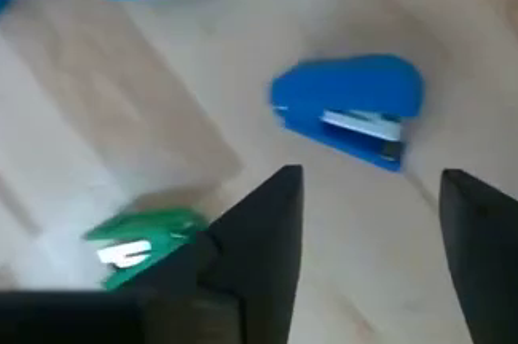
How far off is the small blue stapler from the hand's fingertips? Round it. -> Approximately 3 centimeters
